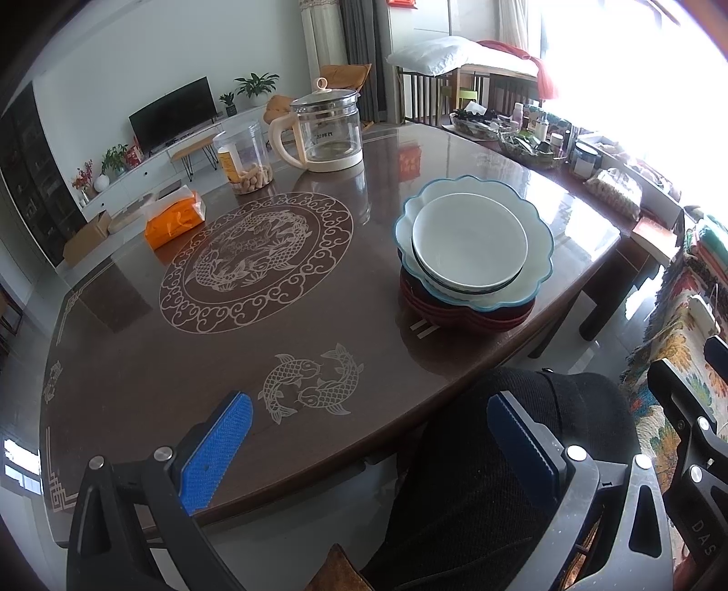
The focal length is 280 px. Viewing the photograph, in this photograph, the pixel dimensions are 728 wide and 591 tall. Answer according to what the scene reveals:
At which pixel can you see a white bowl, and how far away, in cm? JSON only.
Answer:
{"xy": [470, 241], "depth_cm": 25.5}

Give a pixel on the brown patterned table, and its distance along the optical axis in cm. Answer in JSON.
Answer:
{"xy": [182, 364], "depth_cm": 30.3}

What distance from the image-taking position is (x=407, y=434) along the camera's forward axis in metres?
0.275

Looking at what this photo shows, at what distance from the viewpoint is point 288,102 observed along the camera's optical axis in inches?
68.04

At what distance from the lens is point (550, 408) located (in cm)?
20.7

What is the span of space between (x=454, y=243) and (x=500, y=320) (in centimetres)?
8.5

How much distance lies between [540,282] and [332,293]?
24.2 centimetres

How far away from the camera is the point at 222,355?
30.8cm

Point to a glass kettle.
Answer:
(328, 132)

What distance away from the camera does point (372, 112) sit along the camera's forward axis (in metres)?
2.177

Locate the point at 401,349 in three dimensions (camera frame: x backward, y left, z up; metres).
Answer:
(-0.296, -0.035, -0.039)

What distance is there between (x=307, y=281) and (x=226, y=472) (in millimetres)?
258

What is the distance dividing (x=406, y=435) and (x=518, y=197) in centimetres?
30.1

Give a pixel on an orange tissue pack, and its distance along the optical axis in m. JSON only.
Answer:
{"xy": [175, 221], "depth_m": 0.470}

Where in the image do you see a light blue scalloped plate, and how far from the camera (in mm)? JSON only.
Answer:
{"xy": [537, 268], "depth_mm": 248}

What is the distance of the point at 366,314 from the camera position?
327 millimetres

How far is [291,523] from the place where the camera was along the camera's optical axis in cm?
65.9

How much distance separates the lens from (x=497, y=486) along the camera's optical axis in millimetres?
175

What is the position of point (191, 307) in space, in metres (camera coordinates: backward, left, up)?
(-0.361, 0.266, 0.008)

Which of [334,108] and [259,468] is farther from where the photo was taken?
[334,108]

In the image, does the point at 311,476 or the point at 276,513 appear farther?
the point at 276,513

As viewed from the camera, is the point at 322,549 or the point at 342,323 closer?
the point at 342,323
